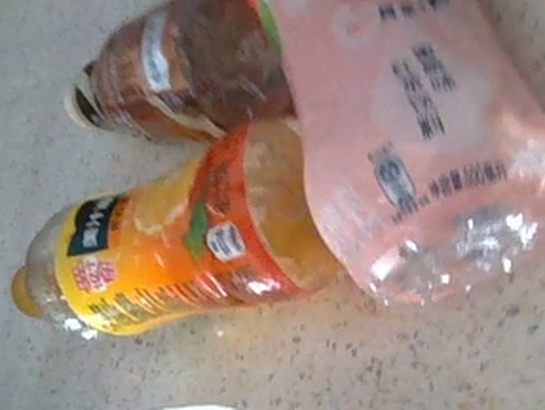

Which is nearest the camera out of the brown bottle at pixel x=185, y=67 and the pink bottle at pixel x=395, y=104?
pink bottle

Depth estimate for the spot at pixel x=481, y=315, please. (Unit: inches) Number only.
8.9

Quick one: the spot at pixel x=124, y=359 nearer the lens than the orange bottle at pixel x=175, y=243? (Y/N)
N.

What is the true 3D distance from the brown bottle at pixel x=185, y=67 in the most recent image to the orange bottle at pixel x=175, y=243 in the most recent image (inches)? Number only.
2.5

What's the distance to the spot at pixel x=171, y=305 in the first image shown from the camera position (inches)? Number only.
10.8

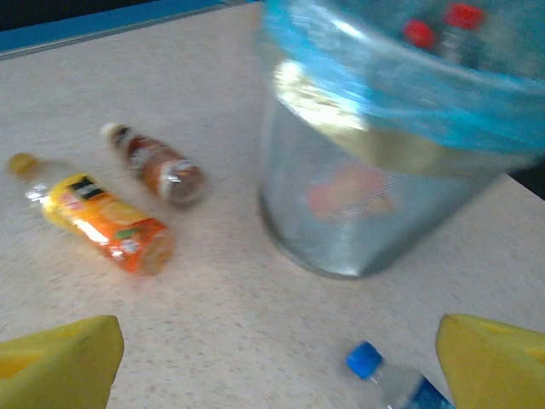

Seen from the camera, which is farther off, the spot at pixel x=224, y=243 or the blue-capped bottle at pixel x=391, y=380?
spot at pixel x=224, y=243

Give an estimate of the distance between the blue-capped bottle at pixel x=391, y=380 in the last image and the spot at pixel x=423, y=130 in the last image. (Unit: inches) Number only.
9.1

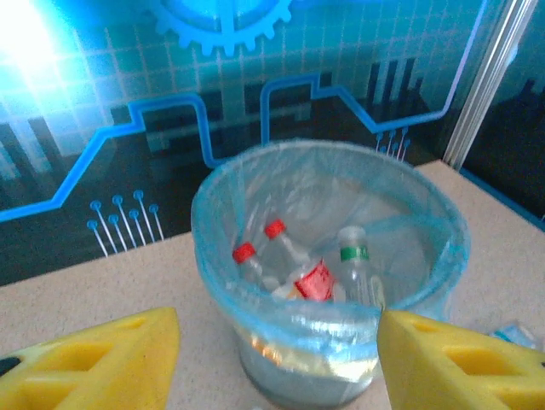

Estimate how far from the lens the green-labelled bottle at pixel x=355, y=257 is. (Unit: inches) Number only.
17.7

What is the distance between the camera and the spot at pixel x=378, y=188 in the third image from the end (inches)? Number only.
7.2

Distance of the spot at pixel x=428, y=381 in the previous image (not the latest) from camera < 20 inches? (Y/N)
Y.

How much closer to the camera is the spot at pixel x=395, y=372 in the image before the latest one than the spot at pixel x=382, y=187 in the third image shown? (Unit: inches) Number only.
4.5

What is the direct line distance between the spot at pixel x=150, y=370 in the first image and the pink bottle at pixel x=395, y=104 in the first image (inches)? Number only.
8.4

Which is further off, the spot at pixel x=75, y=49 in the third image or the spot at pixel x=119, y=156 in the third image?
spot at pixel x=119, y=156 in the third image

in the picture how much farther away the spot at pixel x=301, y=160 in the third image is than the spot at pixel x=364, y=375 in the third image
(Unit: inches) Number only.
6.6

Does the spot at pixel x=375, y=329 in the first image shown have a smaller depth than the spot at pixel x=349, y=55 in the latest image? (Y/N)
Y.

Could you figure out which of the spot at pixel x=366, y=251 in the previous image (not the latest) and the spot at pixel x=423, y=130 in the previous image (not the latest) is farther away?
spot at pixel x=366, y=251 in the previous image (not the latest)

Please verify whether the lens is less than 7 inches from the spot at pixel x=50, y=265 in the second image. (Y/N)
N.

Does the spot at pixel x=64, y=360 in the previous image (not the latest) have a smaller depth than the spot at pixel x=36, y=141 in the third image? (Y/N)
Y.

